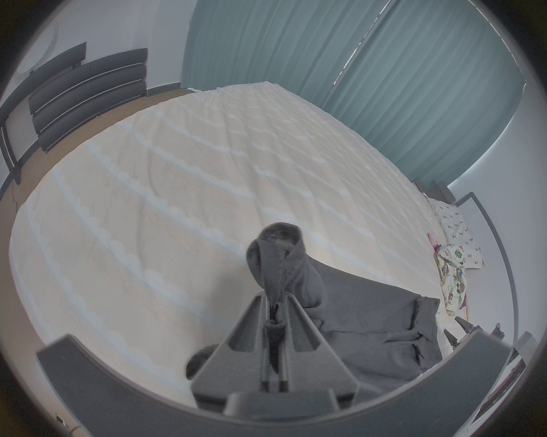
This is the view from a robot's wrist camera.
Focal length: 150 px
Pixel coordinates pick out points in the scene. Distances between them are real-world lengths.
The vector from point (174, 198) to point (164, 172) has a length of 5.5 centimetres.
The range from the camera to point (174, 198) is 17.4 centimetres.
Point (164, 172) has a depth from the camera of 18.7 centimetres.
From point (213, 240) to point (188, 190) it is 8.4 centimetres.
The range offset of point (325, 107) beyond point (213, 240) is 94.4 centimetres.
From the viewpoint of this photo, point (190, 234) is 15.9 centimetres away.
